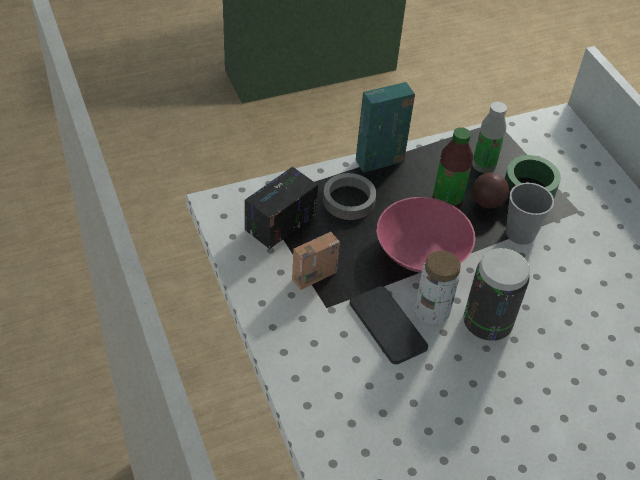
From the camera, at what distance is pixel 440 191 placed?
1.713 m

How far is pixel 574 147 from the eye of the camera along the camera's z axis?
1874 millimetres

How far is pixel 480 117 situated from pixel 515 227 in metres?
1.741

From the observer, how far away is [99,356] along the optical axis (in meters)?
2.594

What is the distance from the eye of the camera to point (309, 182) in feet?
5.443

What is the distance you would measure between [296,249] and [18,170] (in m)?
1.788

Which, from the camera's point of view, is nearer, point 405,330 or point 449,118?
point 405,330

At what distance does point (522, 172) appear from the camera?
1798mm

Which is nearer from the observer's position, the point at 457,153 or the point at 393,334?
the point at 393,334

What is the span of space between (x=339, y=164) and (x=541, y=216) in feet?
1.332

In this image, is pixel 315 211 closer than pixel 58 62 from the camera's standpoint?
No

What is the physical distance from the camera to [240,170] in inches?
122.13

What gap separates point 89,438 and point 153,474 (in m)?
1.051

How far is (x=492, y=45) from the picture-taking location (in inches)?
142.62

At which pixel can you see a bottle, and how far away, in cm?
[490, 139], 174.7 cm

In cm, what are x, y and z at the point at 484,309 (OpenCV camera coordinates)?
(26.2, 11.1, 149.2)

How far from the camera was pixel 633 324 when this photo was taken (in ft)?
5.211

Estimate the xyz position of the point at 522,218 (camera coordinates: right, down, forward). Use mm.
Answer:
(354, -38, 1635)
